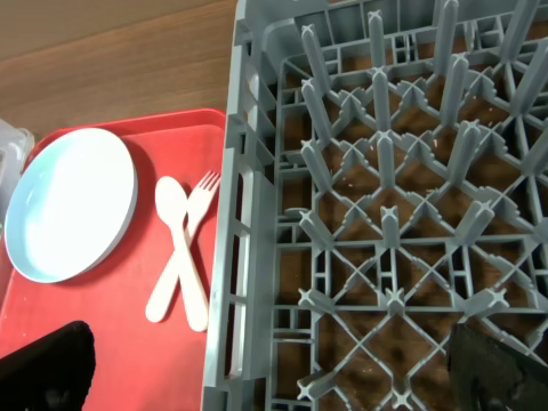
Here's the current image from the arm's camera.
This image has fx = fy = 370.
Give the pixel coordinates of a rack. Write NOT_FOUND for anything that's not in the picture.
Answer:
<424, 206>
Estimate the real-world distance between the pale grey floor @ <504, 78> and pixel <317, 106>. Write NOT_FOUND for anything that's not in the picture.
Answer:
NOT_FOUND
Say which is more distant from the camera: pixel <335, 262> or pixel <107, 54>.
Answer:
It's pixel <107, 54>.
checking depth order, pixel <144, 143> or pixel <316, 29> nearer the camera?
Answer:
It's pixel <316, 29>.
